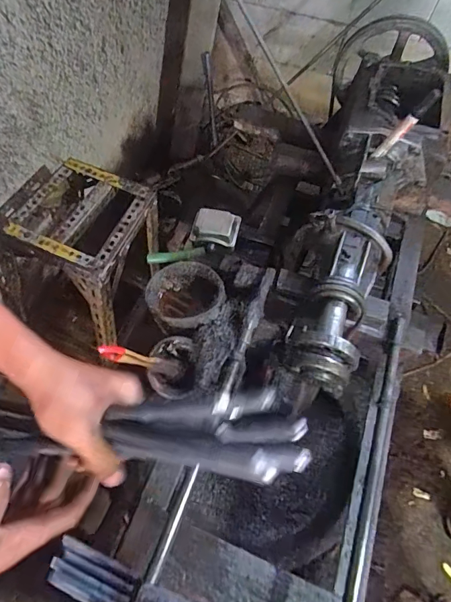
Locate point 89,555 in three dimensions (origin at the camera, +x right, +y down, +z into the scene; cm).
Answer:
(-16.7, 30.6, 52.0)

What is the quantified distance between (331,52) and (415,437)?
4.224ft

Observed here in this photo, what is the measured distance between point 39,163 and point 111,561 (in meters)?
0.940

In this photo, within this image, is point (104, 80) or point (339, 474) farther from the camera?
point (104, 80)

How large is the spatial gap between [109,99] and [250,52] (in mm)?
715

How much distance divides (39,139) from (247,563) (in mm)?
1018

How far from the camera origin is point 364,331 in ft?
2.130

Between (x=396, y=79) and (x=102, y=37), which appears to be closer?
(x=396, y=79)

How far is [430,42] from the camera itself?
2.626 feet

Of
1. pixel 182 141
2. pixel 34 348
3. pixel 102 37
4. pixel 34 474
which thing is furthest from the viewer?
pixel 182 141

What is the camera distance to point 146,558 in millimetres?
525

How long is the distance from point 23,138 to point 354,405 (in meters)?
1.059

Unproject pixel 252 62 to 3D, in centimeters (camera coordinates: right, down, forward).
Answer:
(11.4, -101.6, 164.3)

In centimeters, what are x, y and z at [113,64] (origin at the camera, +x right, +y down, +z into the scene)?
(-35.4, -74.2, 119.1)

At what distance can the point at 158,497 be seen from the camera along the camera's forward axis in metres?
0.590

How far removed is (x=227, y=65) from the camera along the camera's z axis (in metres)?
1.729

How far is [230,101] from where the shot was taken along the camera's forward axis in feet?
5.979

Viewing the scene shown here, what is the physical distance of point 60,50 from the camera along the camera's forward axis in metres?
0.954

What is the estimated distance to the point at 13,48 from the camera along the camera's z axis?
806 mm

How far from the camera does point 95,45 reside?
1.079 metres

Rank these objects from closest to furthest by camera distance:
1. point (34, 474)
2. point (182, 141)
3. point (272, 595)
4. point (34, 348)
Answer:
point (34, 348) < point (34, 474) < point (272, 595) < point (182, 141)

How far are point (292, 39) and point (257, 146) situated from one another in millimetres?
439

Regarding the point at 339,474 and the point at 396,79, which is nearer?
the point at 396,79
